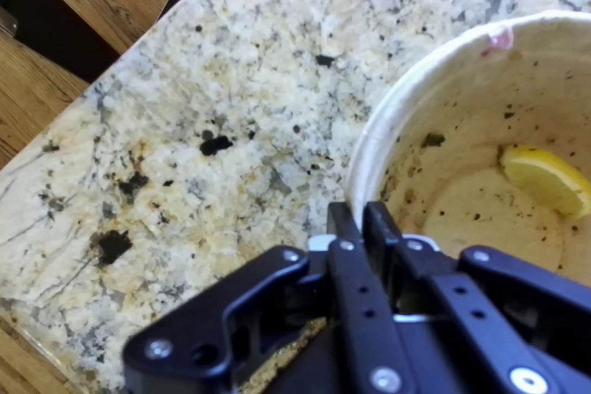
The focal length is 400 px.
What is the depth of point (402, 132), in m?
0.174
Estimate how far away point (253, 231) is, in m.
0.224
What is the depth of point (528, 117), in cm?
20.8
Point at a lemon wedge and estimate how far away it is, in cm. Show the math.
Location: (549, 180)
Edge pixels: (535, 200), (561, 159)
Size in the image = sqrt((561 - 535)**2 + (200 - 159)**2) = 49 px
Physical size ~ 2.5 cm
Depth = focal length * physical size / size in the image = 400 * 2.5 / 49 = 20.4 cm
